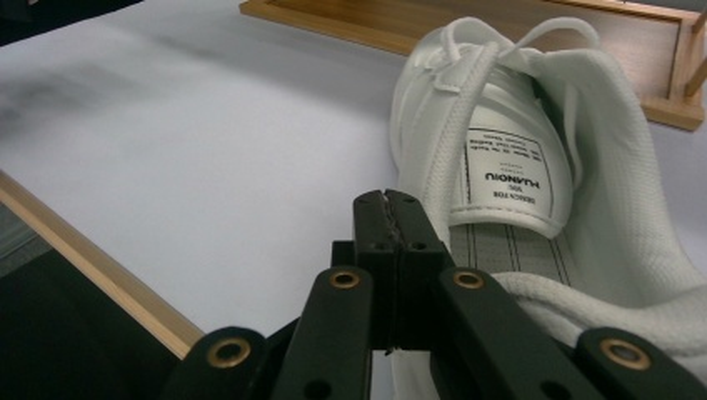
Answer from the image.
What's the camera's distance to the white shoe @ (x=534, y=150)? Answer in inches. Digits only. 6.9
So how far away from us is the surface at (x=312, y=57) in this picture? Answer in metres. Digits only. 0.361
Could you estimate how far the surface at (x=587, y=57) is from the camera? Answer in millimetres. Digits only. 158
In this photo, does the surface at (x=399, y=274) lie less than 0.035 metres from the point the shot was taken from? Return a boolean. false
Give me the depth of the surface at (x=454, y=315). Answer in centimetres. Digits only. 6.4
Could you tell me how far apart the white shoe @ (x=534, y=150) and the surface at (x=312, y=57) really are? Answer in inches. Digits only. 10.0
